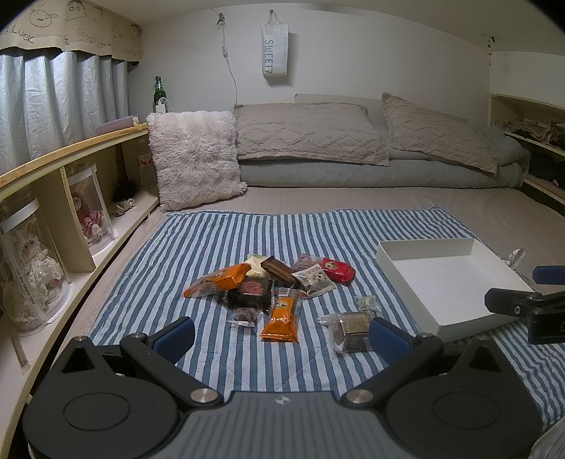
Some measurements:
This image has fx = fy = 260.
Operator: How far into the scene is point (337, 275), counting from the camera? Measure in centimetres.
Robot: 53.9 cm
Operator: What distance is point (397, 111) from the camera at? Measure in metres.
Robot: 1.177 m
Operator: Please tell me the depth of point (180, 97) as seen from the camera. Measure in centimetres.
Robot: 118.6 cm
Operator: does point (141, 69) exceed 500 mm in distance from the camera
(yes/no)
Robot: yes
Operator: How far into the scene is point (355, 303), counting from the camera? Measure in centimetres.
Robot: 48.0 cm
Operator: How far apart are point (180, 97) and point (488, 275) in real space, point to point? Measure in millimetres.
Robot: 1581 mm
